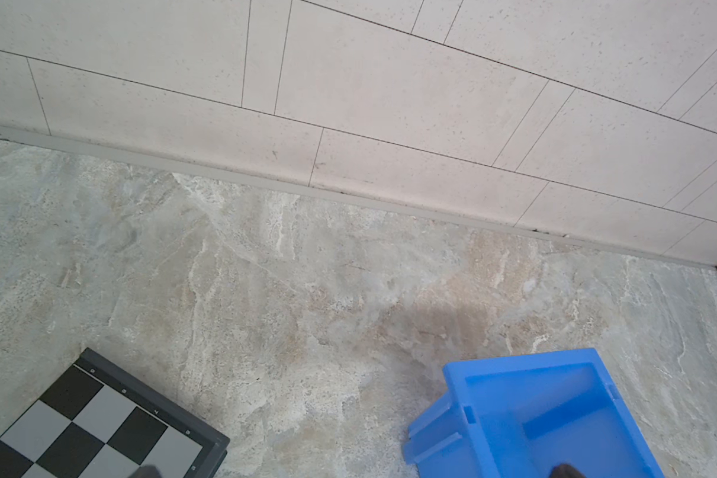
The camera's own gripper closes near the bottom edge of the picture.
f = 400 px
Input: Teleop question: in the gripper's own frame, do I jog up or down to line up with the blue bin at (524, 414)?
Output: down
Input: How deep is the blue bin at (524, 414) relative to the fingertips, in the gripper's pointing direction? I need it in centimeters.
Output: 20.5 centimeters
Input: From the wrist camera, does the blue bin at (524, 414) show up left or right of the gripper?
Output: right
